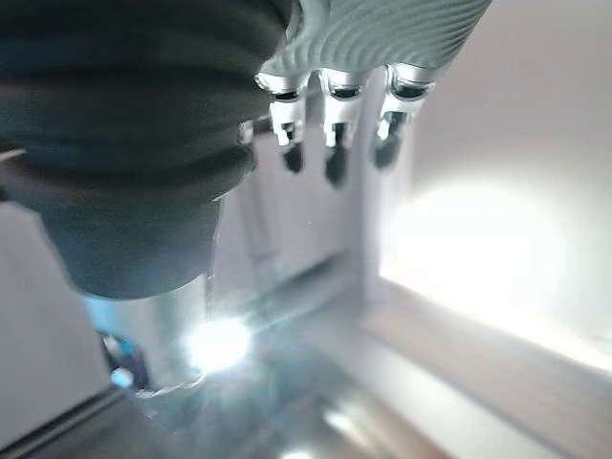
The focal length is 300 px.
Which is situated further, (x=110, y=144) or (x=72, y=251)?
(x=72, y=251)

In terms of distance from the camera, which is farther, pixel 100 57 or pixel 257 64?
pixel 257 64

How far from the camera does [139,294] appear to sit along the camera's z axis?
109 millimetres

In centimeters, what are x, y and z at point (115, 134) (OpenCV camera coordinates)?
(-2.8, -1.7, 4.8)

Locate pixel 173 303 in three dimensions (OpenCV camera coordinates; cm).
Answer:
(-5.1, 2.6, 13.0)

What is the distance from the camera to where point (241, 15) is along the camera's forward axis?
58 mm

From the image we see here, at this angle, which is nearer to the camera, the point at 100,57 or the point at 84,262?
the point at 100,57

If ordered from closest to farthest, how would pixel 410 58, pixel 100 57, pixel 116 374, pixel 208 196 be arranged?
1. pixel 100 57
2. pixel 208 196
3. pixel 410 58
4. pixel 116 374

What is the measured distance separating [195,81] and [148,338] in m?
0.129

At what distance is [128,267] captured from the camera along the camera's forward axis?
0.288 ft

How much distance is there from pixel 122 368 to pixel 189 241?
5.30 inches

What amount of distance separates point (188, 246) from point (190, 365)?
0.400 feet

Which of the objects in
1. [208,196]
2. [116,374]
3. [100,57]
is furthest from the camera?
[116,374]

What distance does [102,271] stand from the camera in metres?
0.088

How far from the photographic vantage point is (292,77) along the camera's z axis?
0.129 meters

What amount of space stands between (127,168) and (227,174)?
0.019m

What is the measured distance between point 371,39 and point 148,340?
15.4 cm

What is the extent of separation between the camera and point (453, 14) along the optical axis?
0.087 meters

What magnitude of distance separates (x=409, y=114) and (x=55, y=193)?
15.1cm

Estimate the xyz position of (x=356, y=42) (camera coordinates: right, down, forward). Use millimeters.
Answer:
(20, -63, 95)

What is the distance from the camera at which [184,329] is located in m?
0.151

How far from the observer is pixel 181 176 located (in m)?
0.058

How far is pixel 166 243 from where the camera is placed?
0.077 metres
